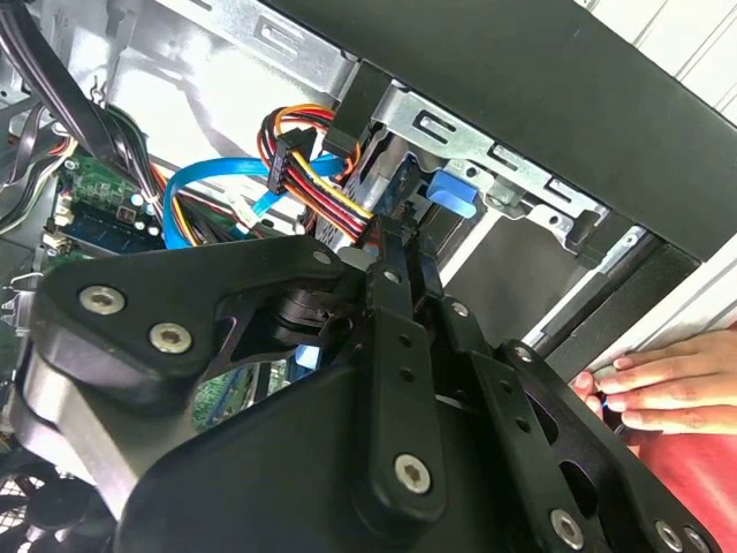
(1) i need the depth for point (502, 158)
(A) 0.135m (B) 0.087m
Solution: A
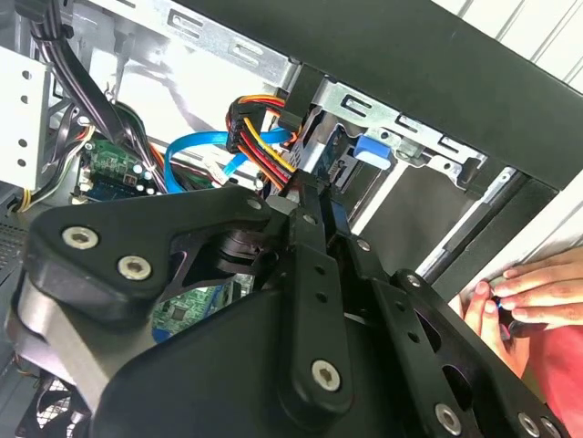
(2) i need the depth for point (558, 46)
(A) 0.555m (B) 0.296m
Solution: B
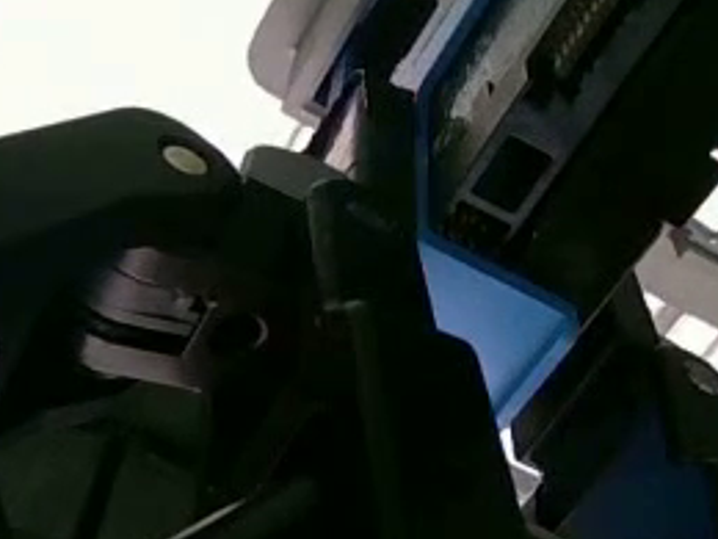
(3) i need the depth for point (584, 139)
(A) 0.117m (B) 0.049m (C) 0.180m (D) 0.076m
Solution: A
